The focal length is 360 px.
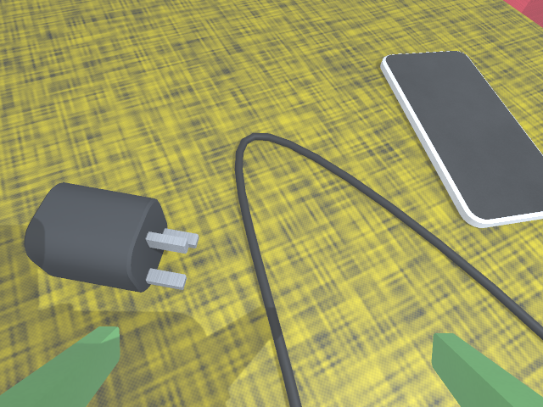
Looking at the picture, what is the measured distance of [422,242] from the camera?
0.204 m

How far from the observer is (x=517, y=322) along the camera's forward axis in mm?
183

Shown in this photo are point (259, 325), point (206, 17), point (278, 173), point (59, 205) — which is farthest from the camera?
point (206, 17)

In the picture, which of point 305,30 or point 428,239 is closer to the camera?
point 428,239

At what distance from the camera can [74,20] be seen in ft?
0.953

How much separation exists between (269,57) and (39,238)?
212mm

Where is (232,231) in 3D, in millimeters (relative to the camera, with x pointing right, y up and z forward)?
(-22, -16, 199)

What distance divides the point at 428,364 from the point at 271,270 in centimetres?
8.7

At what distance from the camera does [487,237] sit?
209 mm

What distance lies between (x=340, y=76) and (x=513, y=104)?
135 millimetres

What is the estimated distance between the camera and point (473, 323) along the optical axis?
0.594 ft

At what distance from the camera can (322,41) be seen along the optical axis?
0.985ft

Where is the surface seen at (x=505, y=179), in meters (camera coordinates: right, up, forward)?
(0.146, 0.015, 0.223)

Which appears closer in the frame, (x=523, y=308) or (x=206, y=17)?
(x=523, y=308)

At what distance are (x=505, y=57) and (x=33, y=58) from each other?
38.0 cm

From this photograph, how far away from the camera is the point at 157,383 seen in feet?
0.513

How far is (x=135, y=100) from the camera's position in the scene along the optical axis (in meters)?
0.247
